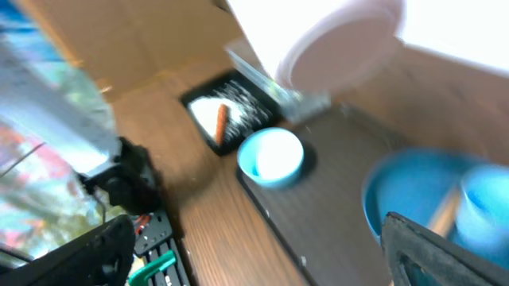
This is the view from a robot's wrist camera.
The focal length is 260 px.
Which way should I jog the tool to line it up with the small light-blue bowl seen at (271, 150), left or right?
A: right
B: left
A
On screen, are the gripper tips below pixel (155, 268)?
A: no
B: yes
A
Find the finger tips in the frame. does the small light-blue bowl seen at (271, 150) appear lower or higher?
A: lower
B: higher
B
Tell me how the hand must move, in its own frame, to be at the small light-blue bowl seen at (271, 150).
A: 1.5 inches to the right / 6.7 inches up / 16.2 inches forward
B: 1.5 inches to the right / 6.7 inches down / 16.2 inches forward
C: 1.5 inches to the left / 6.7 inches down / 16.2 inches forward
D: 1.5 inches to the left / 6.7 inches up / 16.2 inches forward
B
